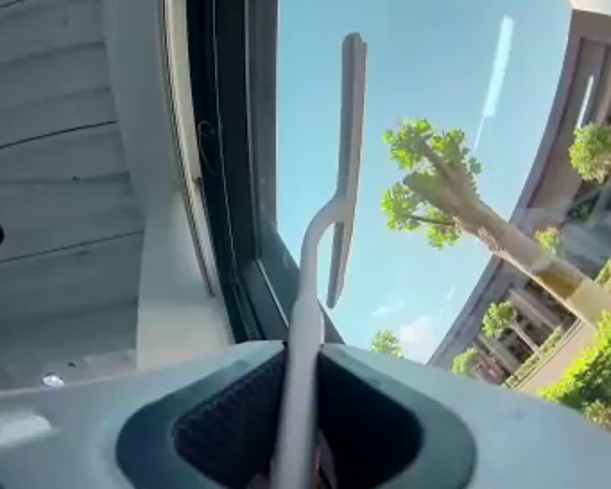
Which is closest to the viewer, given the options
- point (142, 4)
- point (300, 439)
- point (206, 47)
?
point (300, 439)

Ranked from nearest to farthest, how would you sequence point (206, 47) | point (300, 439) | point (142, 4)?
point (300, 439) → point (206, 47) → point (142, 4)

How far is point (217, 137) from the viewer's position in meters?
0.448

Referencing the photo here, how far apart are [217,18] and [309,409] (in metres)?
0.497

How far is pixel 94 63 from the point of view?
913mm

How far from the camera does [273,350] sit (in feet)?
0.332

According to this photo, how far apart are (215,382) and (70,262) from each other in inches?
78.56

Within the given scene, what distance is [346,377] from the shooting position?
0.088m

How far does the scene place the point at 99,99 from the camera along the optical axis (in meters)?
1.020

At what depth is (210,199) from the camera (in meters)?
0.544

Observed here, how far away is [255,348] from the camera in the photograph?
101 mm

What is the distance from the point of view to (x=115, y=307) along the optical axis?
1747 millimetres

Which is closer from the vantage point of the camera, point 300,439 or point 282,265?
point 300,439

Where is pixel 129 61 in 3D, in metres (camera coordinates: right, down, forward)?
(-0.742, -0.741, 0.858)

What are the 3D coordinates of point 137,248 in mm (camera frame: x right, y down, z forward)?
(-1071, 44, 1577)

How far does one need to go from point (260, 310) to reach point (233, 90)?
45.9cm

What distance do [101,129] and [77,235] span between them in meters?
0.677

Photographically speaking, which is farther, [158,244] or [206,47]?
[158,244]

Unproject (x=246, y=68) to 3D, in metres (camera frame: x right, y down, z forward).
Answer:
(-0.114, -0.332, 0.445)

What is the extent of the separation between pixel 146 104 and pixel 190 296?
86.1 cm

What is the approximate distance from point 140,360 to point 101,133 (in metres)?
1.198

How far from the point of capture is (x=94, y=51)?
87.9 centimetres
